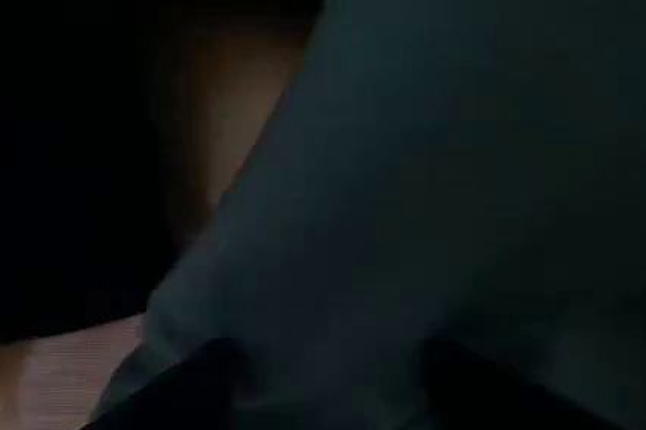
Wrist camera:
Prompt: left or right of the gripper, the grey-teal garment at (495, 196)?
Response: right

Prompt: What advance is still needed to bring the fingertips level with the grey-teal garment at (495, 196)? Measure in cm.
Response: 0.9

Prompt: Please tell me how far I should go up or down in the gripper frame to center on the grey-teal garment at (495, 196). Measure in cm.
Response: up by 3.4

